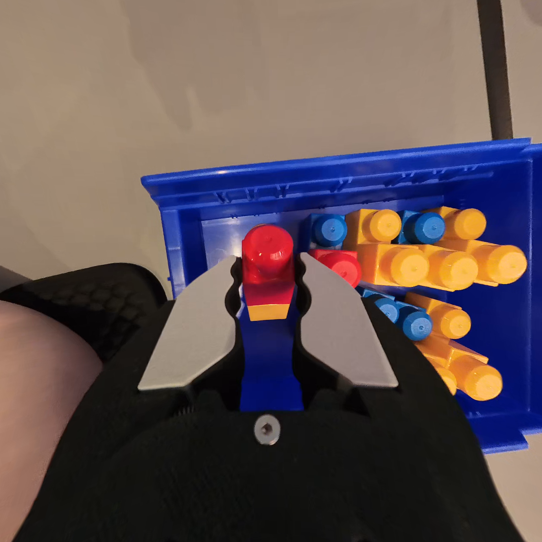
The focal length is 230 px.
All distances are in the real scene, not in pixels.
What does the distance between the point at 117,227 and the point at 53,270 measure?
0.083 m

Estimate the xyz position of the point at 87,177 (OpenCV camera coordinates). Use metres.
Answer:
(-0.189, -0.097, 0.235)

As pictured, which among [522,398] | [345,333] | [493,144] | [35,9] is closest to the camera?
[345,333]

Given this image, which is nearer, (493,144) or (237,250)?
(493,144)

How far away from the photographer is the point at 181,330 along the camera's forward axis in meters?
0.080

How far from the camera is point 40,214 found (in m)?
0.237

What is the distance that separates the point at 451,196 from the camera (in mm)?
234

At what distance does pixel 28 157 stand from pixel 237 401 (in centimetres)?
32.5

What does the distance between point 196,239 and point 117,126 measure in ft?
0.462

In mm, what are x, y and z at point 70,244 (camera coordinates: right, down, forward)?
(-213, -28, 241)

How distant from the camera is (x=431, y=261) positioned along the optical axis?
0.551 ft

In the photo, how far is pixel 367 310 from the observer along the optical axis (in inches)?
3.50

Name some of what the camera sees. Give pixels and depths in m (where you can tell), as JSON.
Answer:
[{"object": "red single-stud block", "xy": [266, 264], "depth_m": 0.119}, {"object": "loose red block", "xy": [337, 270]}, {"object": "blue bin", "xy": [337, 170], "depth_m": 0.152}, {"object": "orange block", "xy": [267, 312], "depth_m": 0.171}]

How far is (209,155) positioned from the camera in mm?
236

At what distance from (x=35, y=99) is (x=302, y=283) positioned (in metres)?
0.328

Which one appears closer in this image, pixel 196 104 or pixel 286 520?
pixel 286 520

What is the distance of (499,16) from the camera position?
22.8 cm

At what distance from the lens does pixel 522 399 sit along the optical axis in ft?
0.622
